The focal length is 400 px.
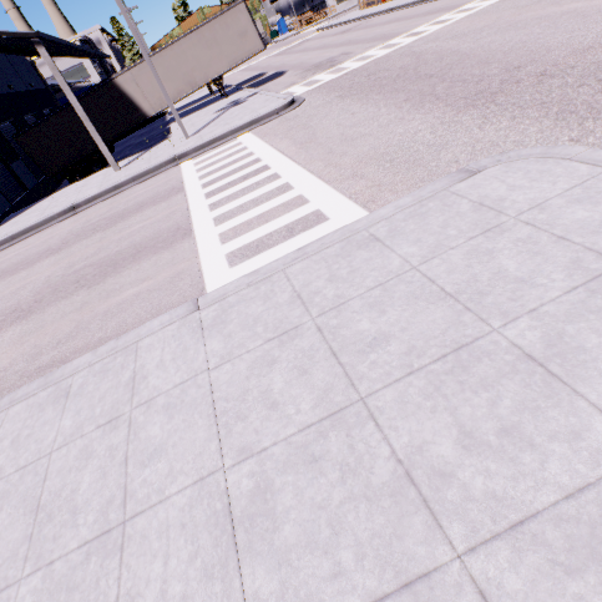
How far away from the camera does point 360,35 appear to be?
89.0ft

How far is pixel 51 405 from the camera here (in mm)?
4789

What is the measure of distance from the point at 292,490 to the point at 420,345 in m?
1.59

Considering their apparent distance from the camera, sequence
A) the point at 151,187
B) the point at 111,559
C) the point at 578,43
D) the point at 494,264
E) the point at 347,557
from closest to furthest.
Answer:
1. the point at 347,557
2. the point at 111,559
3. the point at 494,264
4. the point at 578,43
5. the point at 151,187

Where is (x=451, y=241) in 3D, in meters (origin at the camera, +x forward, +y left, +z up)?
(4.54, -1.70, 0.69)

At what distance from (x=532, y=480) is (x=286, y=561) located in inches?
61.9

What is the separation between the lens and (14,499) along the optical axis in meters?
3.80

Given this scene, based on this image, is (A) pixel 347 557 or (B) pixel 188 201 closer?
(A) pixel 347 557

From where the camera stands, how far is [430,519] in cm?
247

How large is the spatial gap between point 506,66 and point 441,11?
16.0 meters

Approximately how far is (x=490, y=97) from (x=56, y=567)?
10.2 meters

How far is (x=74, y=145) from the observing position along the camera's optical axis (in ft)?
74.9

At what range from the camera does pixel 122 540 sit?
121 inches

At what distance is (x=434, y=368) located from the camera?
3295 mm

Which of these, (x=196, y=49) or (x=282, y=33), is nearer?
(x=196, y=49)

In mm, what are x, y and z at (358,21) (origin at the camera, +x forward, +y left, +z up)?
(37395, -5519, 26932)

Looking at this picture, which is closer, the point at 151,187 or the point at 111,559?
the point at 111,559

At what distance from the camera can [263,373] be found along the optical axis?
395 centimetres

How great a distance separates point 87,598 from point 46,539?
81cm

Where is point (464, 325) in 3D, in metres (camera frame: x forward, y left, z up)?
(3.53, -1.42, -0.21)

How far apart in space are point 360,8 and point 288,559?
5625 cm

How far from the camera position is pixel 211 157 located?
44.9 feet

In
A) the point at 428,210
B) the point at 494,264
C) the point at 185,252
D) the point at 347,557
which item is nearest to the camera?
the point at 347,557
